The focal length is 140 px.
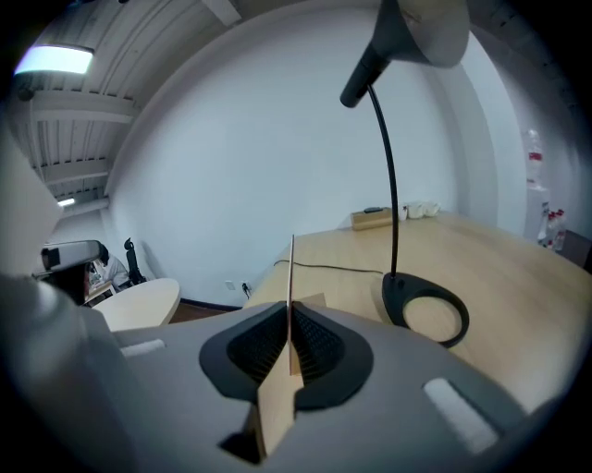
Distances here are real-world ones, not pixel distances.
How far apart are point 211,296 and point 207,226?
0.855 m

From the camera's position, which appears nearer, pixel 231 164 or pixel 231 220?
pixel 231 164

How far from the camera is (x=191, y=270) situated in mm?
1330

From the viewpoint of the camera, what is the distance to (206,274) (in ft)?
4.189

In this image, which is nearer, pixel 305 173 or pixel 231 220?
pixel 305 173

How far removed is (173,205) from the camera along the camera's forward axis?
1.114 m

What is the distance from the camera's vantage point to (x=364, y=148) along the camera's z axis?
0.676 metres

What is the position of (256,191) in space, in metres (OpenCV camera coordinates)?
(-0.248, -0.276, 0.900)

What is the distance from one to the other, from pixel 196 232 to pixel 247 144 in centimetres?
89.0

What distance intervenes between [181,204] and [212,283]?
0.843 m

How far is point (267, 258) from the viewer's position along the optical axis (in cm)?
103.9

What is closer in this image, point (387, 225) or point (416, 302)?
point (416, 302)

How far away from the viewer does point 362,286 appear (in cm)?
31.4

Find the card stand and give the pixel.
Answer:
(290, 276)

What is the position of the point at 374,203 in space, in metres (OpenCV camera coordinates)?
(0.484, -0.174, 0.760)

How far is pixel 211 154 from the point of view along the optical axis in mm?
884

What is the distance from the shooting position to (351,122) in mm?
643

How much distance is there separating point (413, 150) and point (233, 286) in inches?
68.90
